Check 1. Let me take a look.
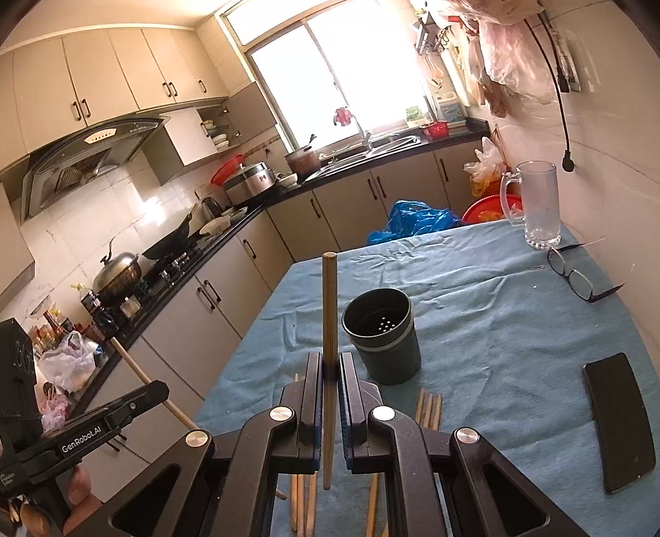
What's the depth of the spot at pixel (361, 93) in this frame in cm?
171 cm.
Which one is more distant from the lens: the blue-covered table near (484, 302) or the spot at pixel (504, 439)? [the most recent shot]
The blue-covered table near (484, 302).
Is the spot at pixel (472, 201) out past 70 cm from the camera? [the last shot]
Yep.
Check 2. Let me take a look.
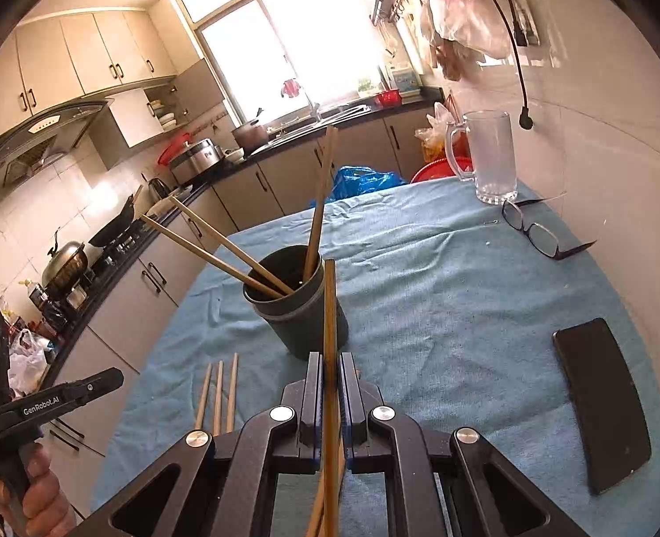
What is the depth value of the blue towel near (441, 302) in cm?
28 cm.
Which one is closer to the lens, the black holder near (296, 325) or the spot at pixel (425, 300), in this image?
The black holder near (296, 325).
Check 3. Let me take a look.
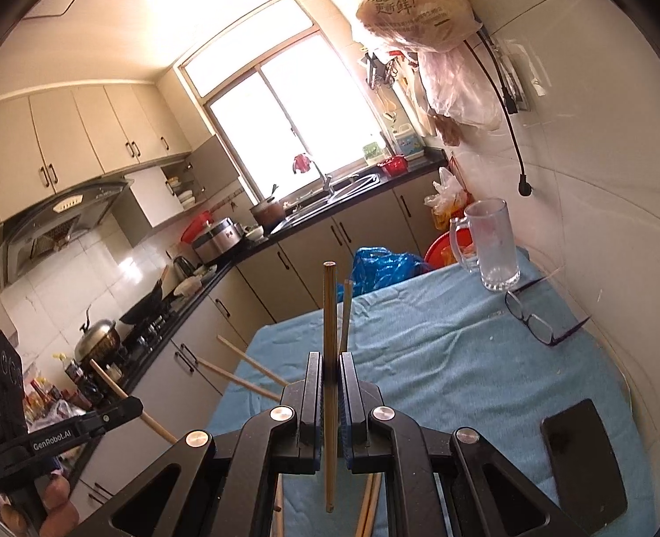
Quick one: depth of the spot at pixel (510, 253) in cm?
39 cm.
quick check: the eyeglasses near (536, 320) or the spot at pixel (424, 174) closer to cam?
The eyeglasses near (536, 320).
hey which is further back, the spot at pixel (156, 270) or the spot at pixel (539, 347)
The spot at pixel (156, 270).
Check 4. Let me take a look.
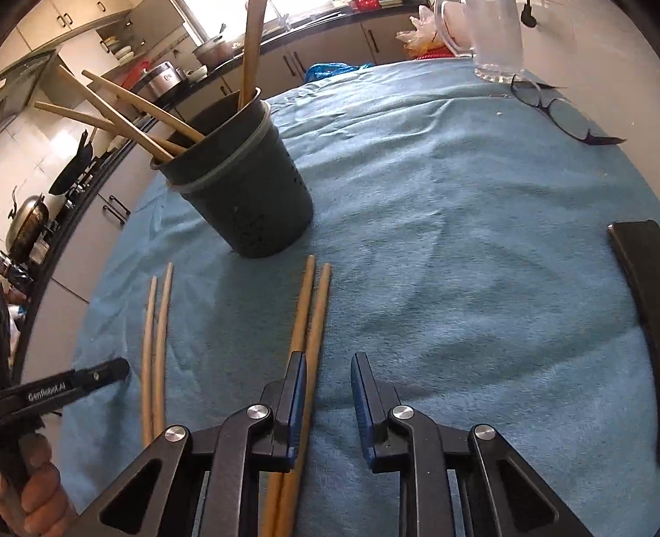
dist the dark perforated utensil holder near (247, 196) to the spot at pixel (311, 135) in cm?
17 cm.
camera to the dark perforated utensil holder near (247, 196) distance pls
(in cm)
15 cm.
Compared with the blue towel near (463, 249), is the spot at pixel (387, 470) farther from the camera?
Nope.
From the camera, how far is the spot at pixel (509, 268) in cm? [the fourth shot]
13 cm.
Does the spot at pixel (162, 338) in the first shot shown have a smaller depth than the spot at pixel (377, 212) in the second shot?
Nope.
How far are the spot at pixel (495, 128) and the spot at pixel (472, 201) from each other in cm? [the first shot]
46 cm.
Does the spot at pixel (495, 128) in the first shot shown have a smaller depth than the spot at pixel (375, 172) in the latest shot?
Nope.
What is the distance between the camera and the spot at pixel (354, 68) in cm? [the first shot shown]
161 cm.
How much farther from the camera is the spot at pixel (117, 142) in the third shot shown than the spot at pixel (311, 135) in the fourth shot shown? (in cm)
91 cm.
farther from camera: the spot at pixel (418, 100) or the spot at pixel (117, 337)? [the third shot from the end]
The spot at pixel (418, 100).
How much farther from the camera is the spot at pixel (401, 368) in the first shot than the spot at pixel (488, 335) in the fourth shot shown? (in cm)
19 cm.
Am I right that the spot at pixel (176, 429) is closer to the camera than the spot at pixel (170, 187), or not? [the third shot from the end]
Yep.
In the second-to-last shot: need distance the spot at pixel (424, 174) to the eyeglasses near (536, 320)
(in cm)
116 cm.
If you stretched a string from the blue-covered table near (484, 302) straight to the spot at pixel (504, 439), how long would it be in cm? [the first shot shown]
22 cm.
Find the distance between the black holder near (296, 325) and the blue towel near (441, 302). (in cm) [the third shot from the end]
16 cm.
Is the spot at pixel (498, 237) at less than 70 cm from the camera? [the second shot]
Yep.
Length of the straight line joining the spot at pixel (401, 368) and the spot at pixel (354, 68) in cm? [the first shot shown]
207 cm.
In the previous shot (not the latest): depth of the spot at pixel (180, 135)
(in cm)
183 cm.
